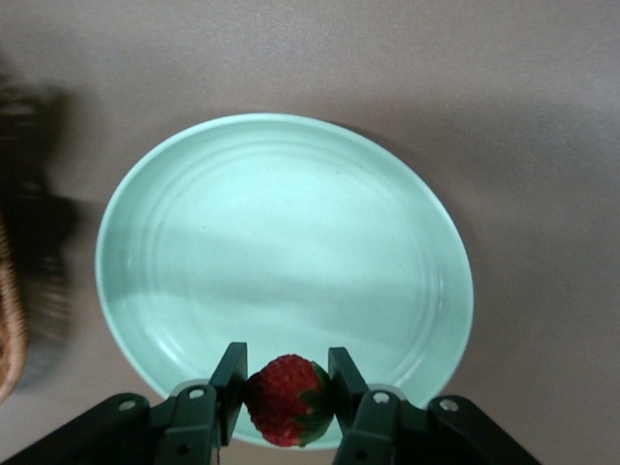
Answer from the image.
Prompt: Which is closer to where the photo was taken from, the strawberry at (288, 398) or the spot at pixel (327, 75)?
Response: the strawberry at (288, 398)

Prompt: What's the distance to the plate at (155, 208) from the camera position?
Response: 0.201 m

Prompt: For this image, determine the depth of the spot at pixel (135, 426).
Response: 0.104 m

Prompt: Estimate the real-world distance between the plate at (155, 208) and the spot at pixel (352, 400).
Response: 0.144 m

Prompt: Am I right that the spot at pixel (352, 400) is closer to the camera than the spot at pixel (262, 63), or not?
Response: yep

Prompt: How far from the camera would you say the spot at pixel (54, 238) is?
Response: 0.230 m

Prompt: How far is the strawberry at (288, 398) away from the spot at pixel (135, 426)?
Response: 0.049 m

